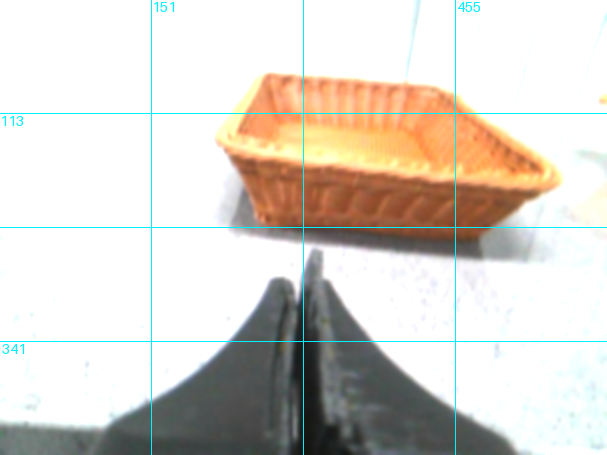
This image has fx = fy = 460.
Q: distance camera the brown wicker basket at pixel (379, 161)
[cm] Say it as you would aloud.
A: thirty centimetres
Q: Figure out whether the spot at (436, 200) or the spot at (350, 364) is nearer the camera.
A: the spot at (350, 364)
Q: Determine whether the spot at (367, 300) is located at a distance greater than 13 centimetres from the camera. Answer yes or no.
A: yes
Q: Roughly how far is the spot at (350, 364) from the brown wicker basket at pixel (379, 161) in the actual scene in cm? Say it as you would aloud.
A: twenty-four centimetres
